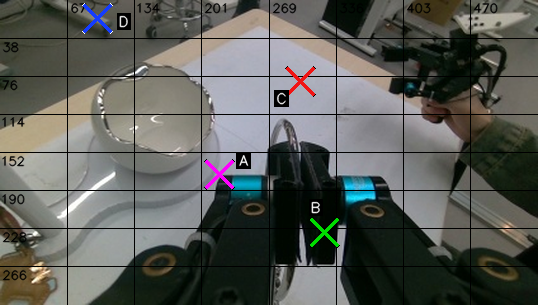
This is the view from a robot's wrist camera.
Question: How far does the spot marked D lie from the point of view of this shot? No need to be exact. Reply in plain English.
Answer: Maybe 152 cm.

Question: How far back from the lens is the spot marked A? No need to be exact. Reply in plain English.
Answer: The spot marked A sits about 38 cm away.

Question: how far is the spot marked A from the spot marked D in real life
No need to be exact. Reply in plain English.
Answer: Straight line: 165 cm.

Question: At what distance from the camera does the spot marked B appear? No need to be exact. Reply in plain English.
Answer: Around 8 cm.

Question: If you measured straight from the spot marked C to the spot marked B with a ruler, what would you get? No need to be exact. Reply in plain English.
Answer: Somewhere around 50 cm.

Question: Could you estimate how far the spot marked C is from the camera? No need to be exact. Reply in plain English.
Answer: 55 cm.

